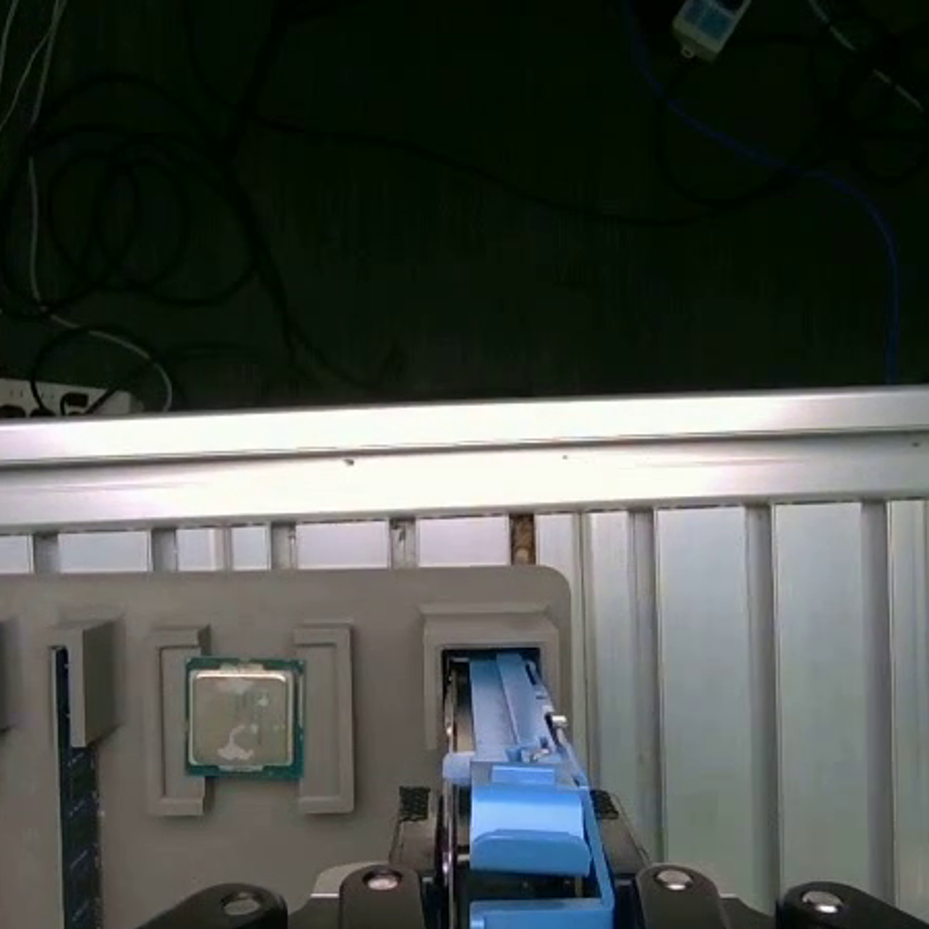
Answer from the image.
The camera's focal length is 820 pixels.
Operator: What is the direct line distance between the grey holder tray at [369, 623] and the processor chip at [245, 716]? Round it.
Robot: roughly 2 inches
Operator: Tell me if the processor chip at [245, 716] is wider than 1 inch. (yes/no)
Robot: yes
Operator: Compute the depth of the disk at [505, 729] in camera coordinates. Round it.
Robot: roughly 7 inches
